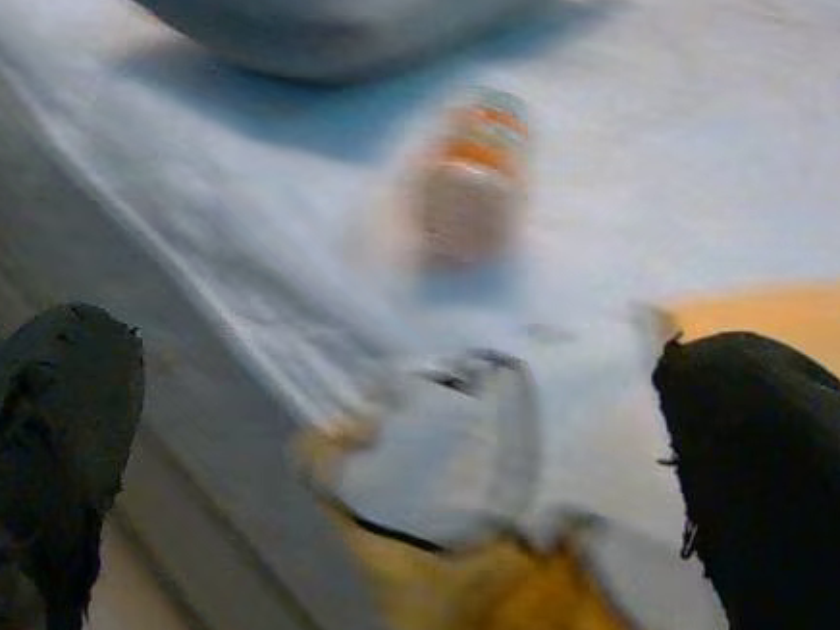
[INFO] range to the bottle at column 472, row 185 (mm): 363
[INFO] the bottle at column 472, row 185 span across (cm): 4.8
